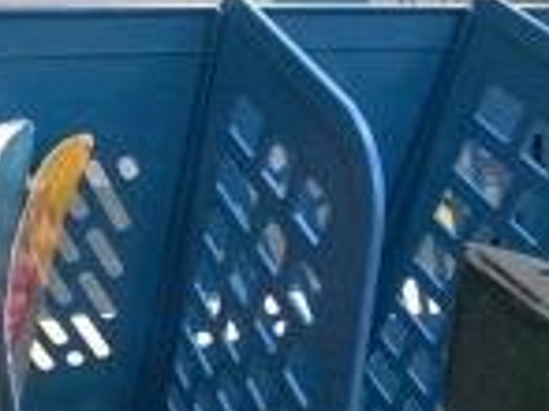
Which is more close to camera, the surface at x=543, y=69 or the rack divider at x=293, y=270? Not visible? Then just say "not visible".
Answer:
The rack divider at x=293, y=270
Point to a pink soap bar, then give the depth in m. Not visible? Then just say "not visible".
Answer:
not visible
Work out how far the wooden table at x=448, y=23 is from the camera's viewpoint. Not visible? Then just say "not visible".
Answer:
not visible
